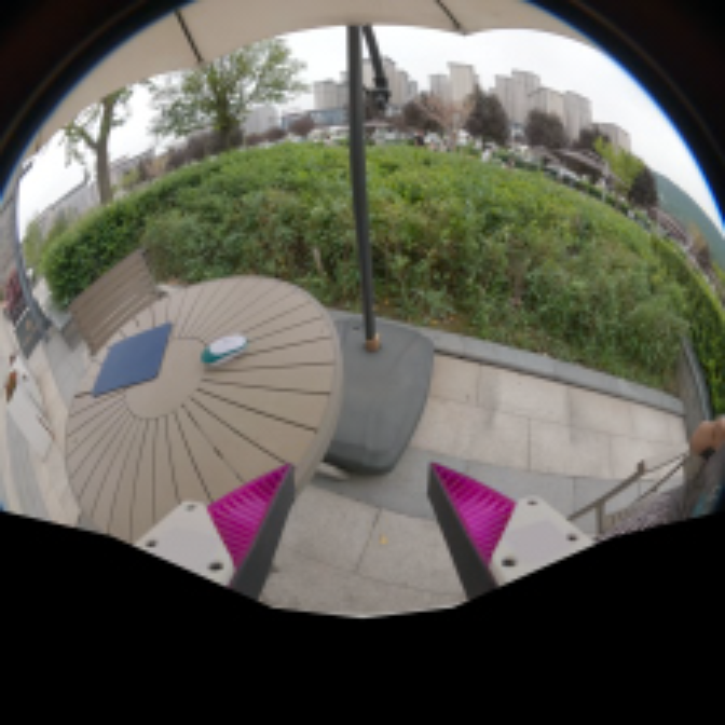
the parasol pole located at (360, 195) depth (from camera)	831 mm
the spot at pixel (328, 296) z-depth	1918 mm
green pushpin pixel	not in the image
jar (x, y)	no jar in view
round slatted table (x, y)	(195, 415)
the spot at pixel (367, 457) camera distance	1131 mm
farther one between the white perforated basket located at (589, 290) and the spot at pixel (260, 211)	white perforated basket not visible
